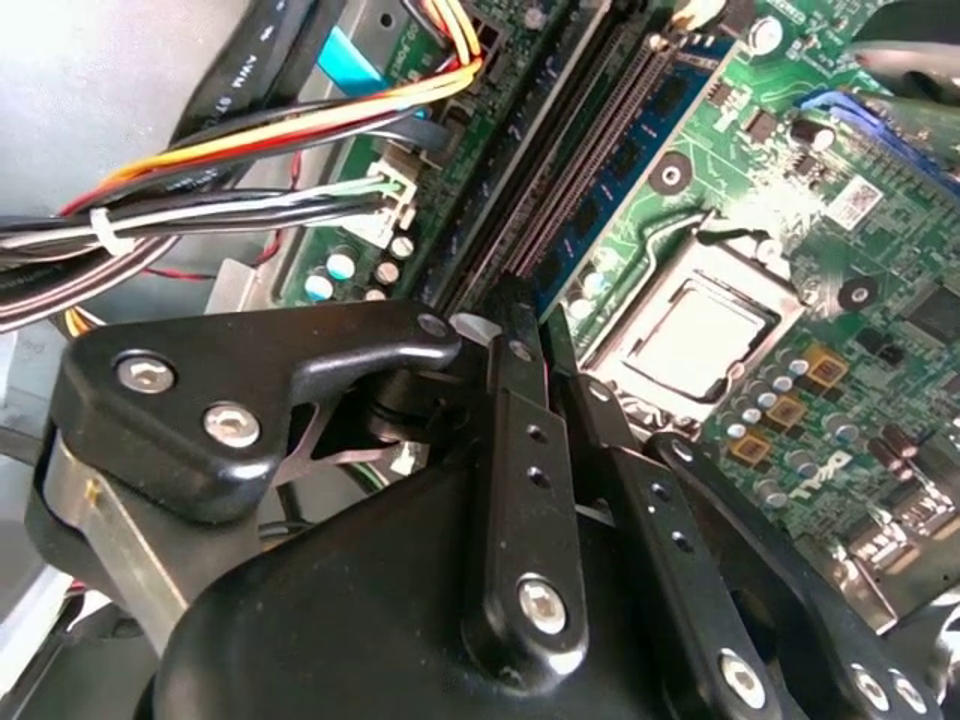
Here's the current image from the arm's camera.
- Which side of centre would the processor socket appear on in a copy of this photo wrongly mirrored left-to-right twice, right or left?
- Right.
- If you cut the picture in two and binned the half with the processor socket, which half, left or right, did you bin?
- Right.
